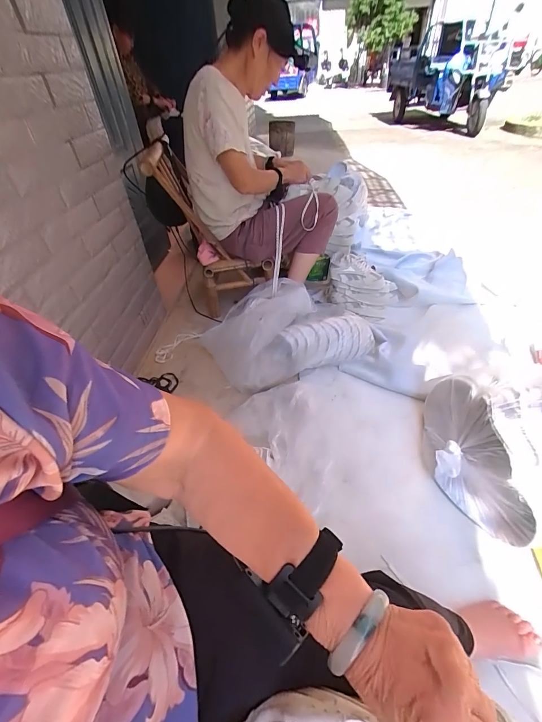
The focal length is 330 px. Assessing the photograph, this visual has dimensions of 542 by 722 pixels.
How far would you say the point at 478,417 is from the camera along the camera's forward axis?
0.797 m

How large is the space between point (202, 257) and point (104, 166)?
0.421 metres

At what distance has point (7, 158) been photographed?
67.7 cm

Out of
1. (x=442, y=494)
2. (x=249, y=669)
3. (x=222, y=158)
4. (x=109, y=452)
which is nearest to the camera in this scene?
(x=109, y=452)

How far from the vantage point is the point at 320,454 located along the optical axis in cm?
86.7

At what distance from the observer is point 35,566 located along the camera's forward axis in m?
0.174

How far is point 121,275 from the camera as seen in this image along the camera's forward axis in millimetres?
1084

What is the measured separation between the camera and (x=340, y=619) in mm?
243

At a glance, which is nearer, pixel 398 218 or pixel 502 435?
pixel 502 435

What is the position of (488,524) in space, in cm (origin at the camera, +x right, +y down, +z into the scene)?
(49.0, 36.8, 75.0)

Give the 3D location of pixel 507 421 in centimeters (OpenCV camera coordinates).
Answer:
(52.9, 13.4, 74.4)

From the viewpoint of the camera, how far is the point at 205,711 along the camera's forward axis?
0.296 m

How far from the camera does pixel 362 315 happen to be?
1.303 metres

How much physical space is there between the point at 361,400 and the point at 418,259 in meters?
0.999

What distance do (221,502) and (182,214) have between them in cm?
118.7

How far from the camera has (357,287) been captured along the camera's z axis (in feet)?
4.298

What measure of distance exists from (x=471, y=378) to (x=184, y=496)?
34.76 inches

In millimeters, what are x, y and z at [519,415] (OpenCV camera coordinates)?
(552, 122, 741)

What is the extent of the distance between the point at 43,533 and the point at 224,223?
1143 millimetres

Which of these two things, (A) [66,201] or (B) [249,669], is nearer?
(B) [249,669]

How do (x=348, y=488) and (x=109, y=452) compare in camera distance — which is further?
(x=348, y=488)

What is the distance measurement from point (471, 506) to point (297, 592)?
71.3cm

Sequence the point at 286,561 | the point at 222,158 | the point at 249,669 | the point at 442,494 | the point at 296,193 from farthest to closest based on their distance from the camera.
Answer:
the point at 296,193 > the point at 222,158 > the point at 442,494 > the point at 249,669 > the point at 286,561
